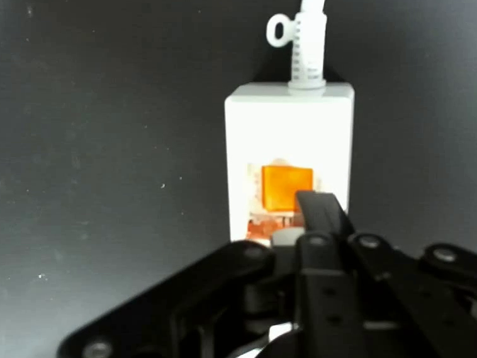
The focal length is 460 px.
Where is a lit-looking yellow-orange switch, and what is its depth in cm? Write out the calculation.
Location: (284, 179)
Edges: (262, 188), (312, 188)
Size in the image = 312 − 262 = 50 px
Actual size ≈ 2.0 cm
Distance = focal length × actual size / size in the image = 460 × 2.0 / 50 = 18.4 cm
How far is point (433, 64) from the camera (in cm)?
19.4
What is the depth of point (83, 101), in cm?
24.4
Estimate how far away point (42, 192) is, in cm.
27.1
